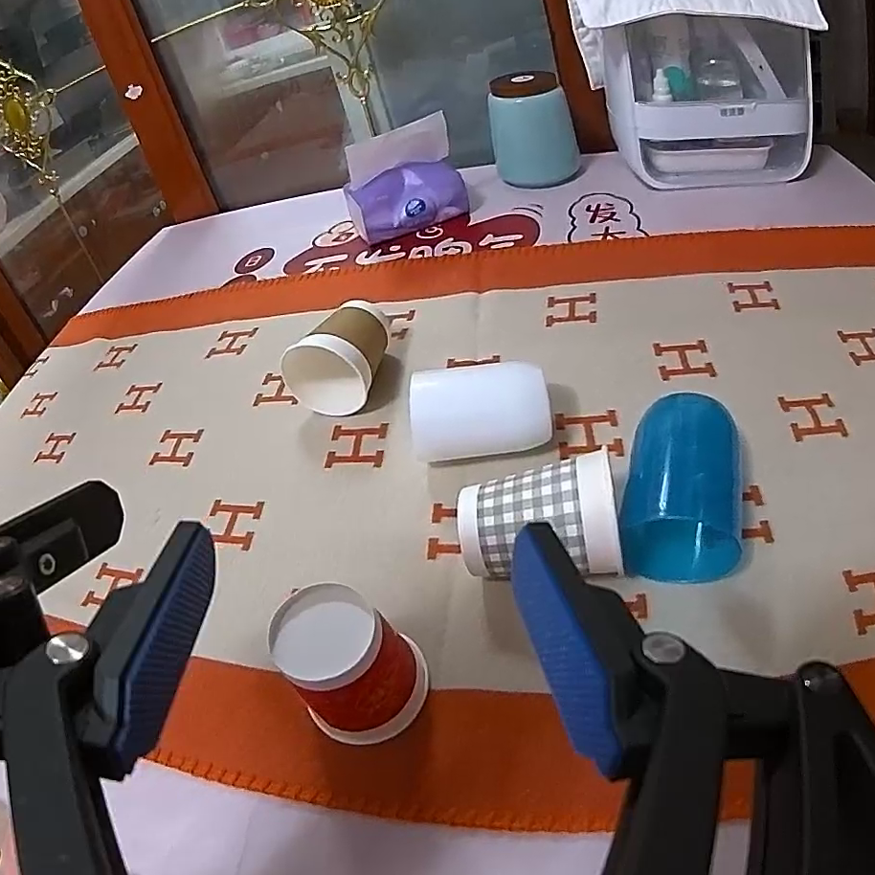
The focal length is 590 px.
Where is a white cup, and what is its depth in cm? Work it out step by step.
Pixel: (475, 408)
Endpoints: (409, 419), (549, 401)
Span in the image = √((549 − 409)² + (419 − 401)²) = 141 px
Physical span ≈ 9.2 cm
Distance = focal length × physical span ÷ span in the image = 590 × 9.2 ÷ 141 = 38.5 cm
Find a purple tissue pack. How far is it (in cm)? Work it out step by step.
Pixel: (406, 188)
Endpoints: (386, 134), (418, 230)
Span in the image = √((418 − 386)² + (230 − 134)²) = 101 px
Physical span ≈ 12.1 cm
Distance = focal length × physical span ÷ span in the image = 590 × 12.1 ÷ 101 = 70.7 cm
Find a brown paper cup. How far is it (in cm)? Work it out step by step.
Pixel: (331, 365)
Endpoints: (298, 399), (388, 327)
Span in the image = √((388 − 298)² + (399 − 327)²) = 115 px
Physical span ≈ 9.6 cm
Distance = focal length × physical span ÷ span in the image = 590 × 9.6 ÷ 115 = 49.3 cm
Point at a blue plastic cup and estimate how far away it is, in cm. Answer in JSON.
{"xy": [677, 521], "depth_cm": 25.6}
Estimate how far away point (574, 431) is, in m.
0.395
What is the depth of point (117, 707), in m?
0.068
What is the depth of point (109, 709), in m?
0.067
